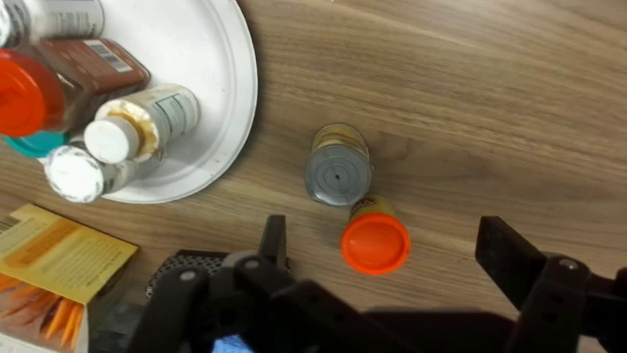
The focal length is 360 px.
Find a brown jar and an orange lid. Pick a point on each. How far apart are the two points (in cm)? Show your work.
Brown jar: at (64, 76), depth: about 20.8 cm
Orange lid: at (31, 89), depth: about 18.9 cm
Offset in the image plane: about 1.3 cm
Depth offset = 20.8 - 18.9 = 1.9 cm
Distance = sqrt(offset in the image plane^2 + depth offset^2) = sqrt(1.3^2 + 1.9^2) = 2.3 cm
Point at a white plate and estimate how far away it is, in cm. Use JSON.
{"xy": [186, 36], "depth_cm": 27.2}
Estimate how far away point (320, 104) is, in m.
0.286
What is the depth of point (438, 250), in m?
0.329
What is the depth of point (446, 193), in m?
0.307
